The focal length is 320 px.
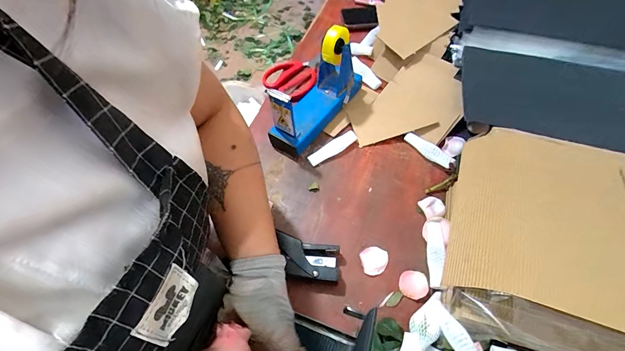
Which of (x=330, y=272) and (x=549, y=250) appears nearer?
(x=330, y=272)

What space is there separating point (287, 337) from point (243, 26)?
2.18m

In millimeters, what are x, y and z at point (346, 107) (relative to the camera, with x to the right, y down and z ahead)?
(62, -125, 583)

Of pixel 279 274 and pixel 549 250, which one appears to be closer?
pixel 279 274

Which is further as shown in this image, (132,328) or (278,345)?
(278,345)

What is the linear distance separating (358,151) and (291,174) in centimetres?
12.2

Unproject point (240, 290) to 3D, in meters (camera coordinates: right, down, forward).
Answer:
(-0.075, 0.119, 0.329)

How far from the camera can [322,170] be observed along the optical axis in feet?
1.71

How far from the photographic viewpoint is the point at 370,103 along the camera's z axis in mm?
588

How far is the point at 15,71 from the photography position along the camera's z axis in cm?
14.8

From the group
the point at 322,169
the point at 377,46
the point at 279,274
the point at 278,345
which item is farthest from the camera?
the point at 377,46

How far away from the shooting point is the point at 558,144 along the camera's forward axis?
0.41 m

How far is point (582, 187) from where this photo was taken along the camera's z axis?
0.44 m

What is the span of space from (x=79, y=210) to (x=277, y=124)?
0.38 m

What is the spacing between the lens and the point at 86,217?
168 mm

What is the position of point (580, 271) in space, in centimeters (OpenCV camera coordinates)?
(43.7, 15.7, 51.7)

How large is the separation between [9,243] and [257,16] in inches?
97.44

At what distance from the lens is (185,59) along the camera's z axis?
249 mm

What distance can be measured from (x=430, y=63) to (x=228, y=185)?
17.69 inches

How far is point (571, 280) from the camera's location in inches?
20.87

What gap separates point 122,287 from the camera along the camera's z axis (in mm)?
167

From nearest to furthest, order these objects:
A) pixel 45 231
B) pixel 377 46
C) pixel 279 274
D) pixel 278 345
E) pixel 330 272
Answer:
pixel 45 231 → pixel 278 345 → pixel 279 274 → pixel 330 272 → pixel 377 46

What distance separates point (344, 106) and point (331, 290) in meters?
0.33
